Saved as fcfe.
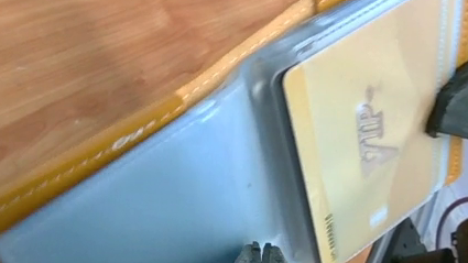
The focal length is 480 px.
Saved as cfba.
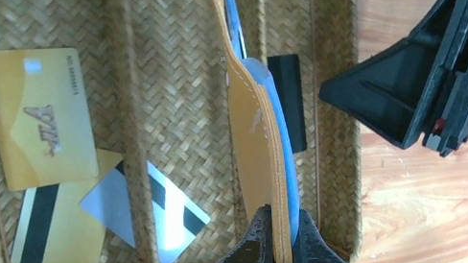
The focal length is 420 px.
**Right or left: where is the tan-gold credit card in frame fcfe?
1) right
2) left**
1

